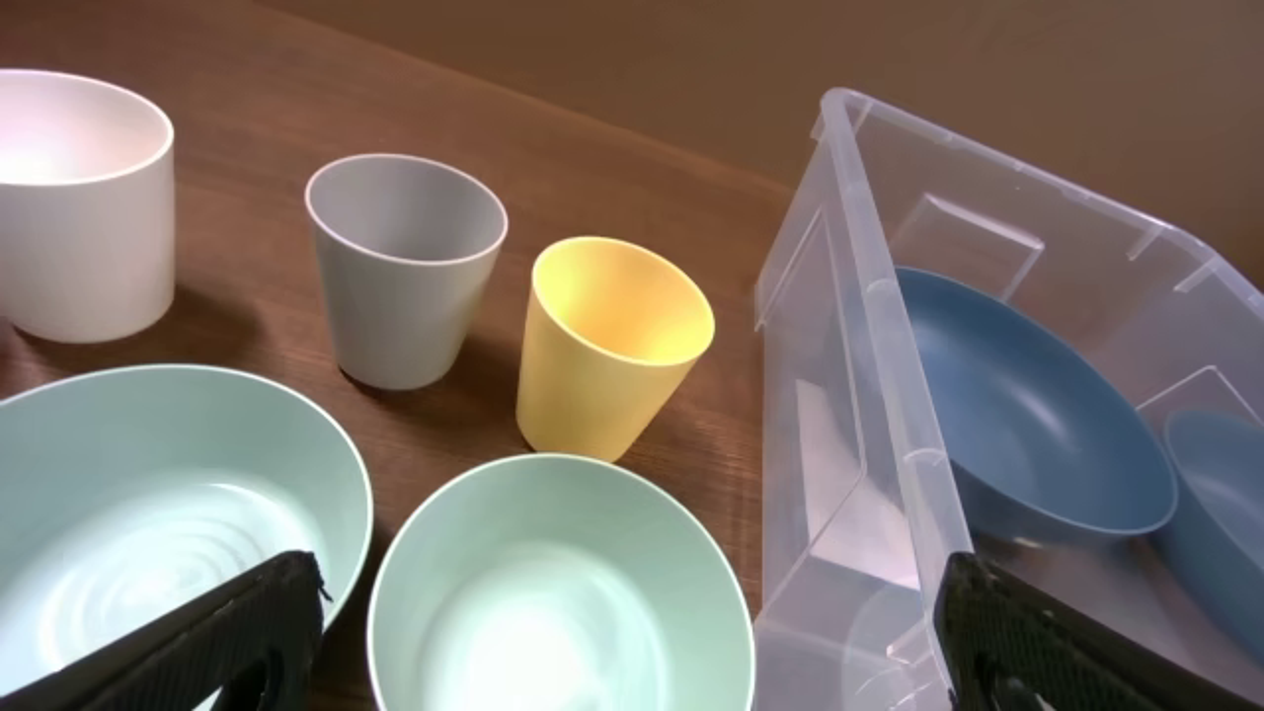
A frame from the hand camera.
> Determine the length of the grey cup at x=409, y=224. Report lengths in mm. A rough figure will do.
100
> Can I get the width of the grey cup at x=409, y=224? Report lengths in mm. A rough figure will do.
68
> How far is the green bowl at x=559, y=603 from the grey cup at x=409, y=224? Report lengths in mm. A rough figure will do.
180
